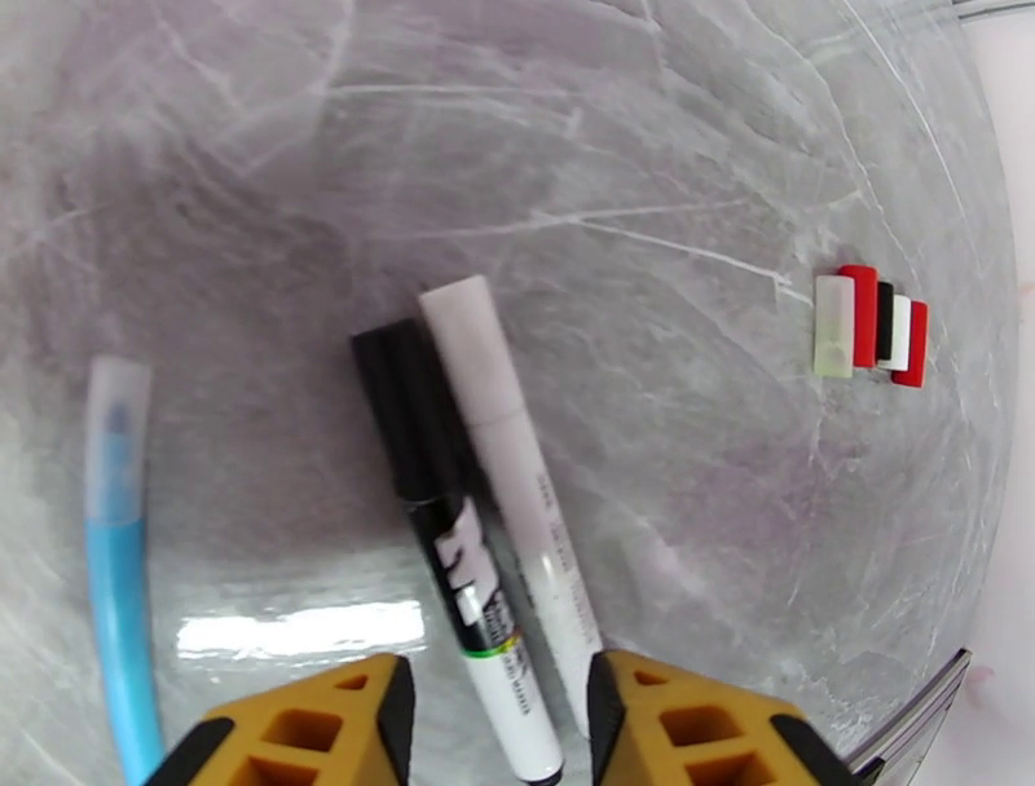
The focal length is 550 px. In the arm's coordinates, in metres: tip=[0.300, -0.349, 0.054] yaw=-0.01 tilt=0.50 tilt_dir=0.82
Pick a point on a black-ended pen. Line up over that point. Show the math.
Black-ended pen: pixel (434, 504)
Spot straight below the gripper: (466, 600)
Gap right in the image: about -0.007 m
Gap up in the image: about 0.024 m
Image right, in the arm's axes = (cos(yaw), sin(yaw)) = (cos(-0.01), sin(-0.01)) = (1.000, -0.010)
Image up, in the arm's axes = (-sin(yaw), cos(yaw)) = (0.010, 1.000)
Move = gap right * image right + gap up * image up = -0.007 * (1.000, -0.010) + 0.024 * (0.010, 1.000) = (-0.007, 0.024) m
Target = tip + move = (0.300, -0.349) + (-0.007, 0.024) = (0.293, -0.325) m
Distance to move = sqrt((-0.007)^2 + 0.024^2) = 0.025 m
Lined up before the move (within 0.02 m)? 0.025 >= 0.02, so no
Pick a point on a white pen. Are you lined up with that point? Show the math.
White pen: pixel (511, 480)
Spot straight below the gripper: (466, 600)
Gap right in the image: about 0.012 m
Gap up in the image: about 0.027 m
Image right, in the arm's axes = (cos(yaw), sin(yaw)) = (cos(-0.01), sin(-0.01)) = (1.000, -0.010)
Image up, in the arm's axes = (-sin(yaw), cos(yaw)) = (0.010, 1.000)
Move = gap right * image right + gap up * image up = 0.012 * (1.000, -0.010) + 0.027 * (0.010, 1.000) = (0.012, 0.027) m
Target = tip + move = (0.300, -0.349) + (0.012, 0.027) = (0.312, -0.322) m
Distance to move = sqrt(0.012^2 + 0.027^2) = 0.030 m
Lined up (within 0.02 m)? 0.030 >= 0.02, so no
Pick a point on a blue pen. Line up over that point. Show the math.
Blue pen: pixel (119, 570)
Spot straight below the gripper: (466, 600)
Gap right in the image: about -0.083 m
Gap up in the image: about 0.009 m
Image right, in the arm's axes = (cos(yaw), sin(yaw)) = (cos(-0.01), sin(-0.01)) = (1.000, -0.010)
Image up, in the arm's axes = (-sin(yaw), cos(yaw)) = (0.010, 1.000)
Move = gap right * image right + gap up * image up = -0.083 * (1.000, -0.010) + 0.009 * (0.010, 1.000) = (-0.083, 0.010) m
Target = tip + move = (0.300, -0.349) + (-0.083, 0.010) = (0.217, -0.339) m
Distance to move = sqrt((-0.083)^2 + 0.010^2) = 0.084 m
Lined up before the move (within 0.02 m)? 0.084 >= 0.02, so no
